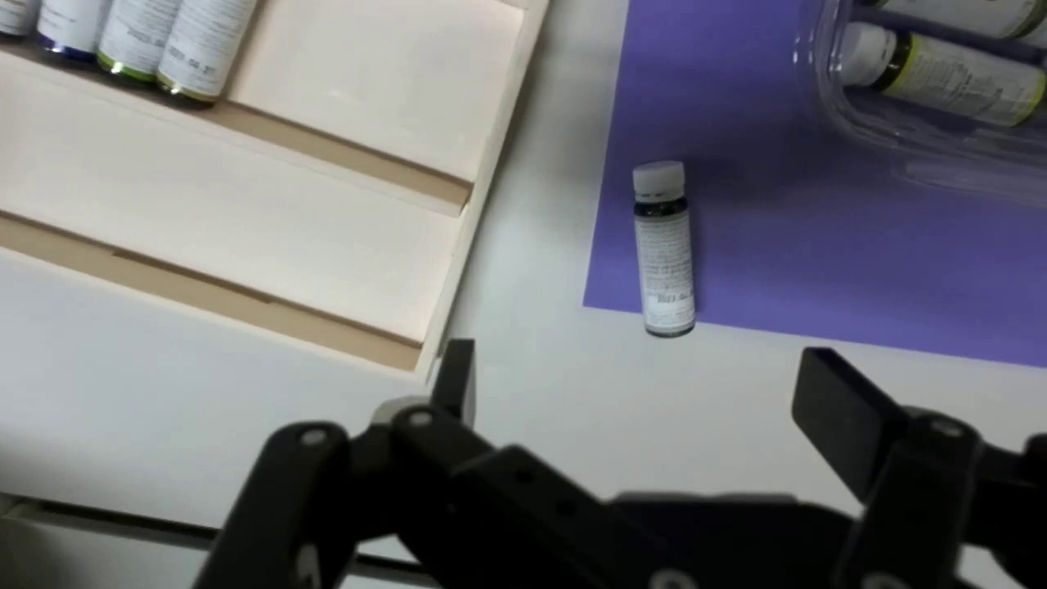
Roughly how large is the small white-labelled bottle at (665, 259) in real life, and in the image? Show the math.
Actual size ≈ 8.0 cm
Edge pixels: (656, 162), (673, 337)
Size in pixels = sqrt((673 - 656)^2 + (337 - 162)^2) = 176 px
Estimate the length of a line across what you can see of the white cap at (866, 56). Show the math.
Actual size ≈ 1.9 cm
Edge pixels: (840, 50), (889, 62)
Size in pixels = sqrt((889 - 840)^2 + (62 - 50)^2) = 50 px
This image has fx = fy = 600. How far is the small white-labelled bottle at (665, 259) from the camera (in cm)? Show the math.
Depth = focal length * actual size / size in pixels = 600 * 8.0 / 176 = 27.3 cm
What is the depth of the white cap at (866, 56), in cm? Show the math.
Depth = focal length * actual size / size in pixels = 600 * 1.9 / 50 = 22.8 cm
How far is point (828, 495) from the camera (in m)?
0.34
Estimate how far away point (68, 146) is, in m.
0.28
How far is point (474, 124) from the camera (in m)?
0.27
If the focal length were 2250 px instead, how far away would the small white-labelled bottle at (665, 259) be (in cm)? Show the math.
Depth = focal length * actual size / size in pixels = 2250 * 8.0 / 176 = 102.3 cm
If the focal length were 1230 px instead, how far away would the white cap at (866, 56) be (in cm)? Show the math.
Depth = focal length * actual size / size in pixels = 1230 * 1.9 / 50 = 46.7 cm
